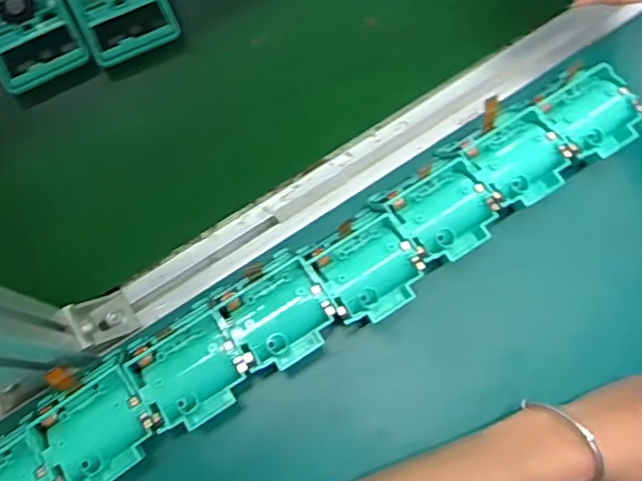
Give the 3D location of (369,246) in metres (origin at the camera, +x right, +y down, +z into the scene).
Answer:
(0.035, 0.004, 0.447)

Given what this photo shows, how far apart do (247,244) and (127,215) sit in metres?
0.158

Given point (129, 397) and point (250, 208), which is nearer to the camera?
point (129, 397)

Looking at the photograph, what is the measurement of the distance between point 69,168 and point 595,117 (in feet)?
1.516

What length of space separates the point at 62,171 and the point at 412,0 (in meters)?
0.363

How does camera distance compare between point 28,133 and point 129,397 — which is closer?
point 129,397

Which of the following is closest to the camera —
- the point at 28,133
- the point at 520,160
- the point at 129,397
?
the point at 129,397

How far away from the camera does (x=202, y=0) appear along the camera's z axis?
1.862 feet

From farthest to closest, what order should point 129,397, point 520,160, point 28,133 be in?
point 28,133 → point 520,160 → point 129,397

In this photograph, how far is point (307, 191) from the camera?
0.504 m

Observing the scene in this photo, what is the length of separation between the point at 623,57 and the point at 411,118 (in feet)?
0.650

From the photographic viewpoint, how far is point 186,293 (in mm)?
485

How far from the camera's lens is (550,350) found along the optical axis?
0.482 meters

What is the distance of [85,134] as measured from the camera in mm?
554

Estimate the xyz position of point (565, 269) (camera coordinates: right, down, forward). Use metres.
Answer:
(0.200, 0.023, 0.504)

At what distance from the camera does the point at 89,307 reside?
0.452 metres

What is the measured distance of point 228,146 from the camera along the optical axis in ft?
1.941

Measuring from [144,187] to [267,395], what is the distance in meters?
0.248

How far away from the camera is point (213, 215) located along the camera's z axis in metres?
0.597

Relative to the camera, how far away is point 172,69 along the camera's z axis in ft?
1.863

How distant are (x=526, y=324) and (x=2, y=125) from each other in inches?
18.89

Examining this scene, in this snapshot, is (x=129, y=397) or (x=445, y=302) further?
(x=445, y=302)

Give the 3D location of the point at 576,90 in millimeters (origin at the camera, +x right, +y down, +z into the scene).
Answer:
(208, -123, 491)
